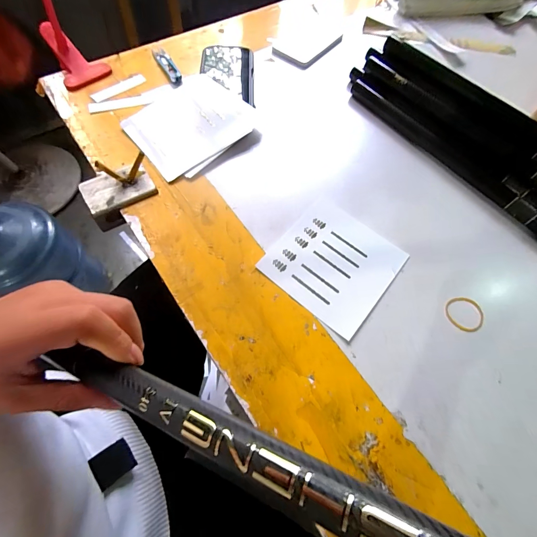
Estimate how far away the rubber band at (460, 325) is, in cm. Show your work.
Opposite edges: (445, 314), (484, 314)
Actual size across the line of sight ≈ 4.3 cm
Apparent size = 484 − 445 = 39 px
Focal length ≈ 310 px
Depth = focal length × actual size / apparent size = 310 × 4.3 / 39 = 34.2 cm
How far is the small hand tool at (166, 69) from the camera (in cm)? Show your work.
Opposite edges: (156, 49), (180, 85)
Actual size across the line of sight ≈ 7.0 cm
Apparent size = √((180 − 156)² + (85 − 49)²) = 43 px
Depth = focal length × actual size / apparent size = 310 × 7.0 / 43 = 50.5 cm
